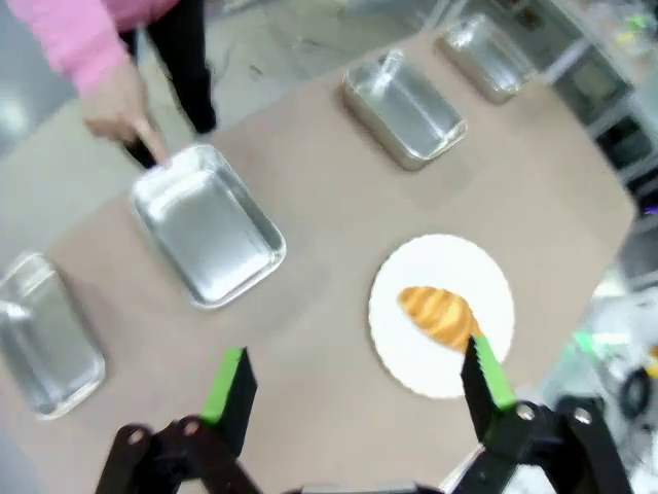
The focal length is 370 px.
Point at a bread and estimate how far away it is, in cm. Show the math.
Location: (444, 316)
Opposite edges: (423, 331), (459, 295)
Span in the image = √((459 - 423)² + (331 - 295)²) = 51 px
Real span ≈ 6.7 cm
Depth = focal length · real span / span in the image = 370 · 6.7 / 51 = 48.6 cm
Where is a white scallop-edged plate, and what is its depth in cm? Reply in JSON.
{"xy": [439, 261], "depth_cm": 51.0}
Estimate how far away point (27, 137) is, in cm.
126.5
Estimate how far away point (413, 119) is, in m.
0.575
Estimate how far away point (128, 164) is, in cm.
135.2
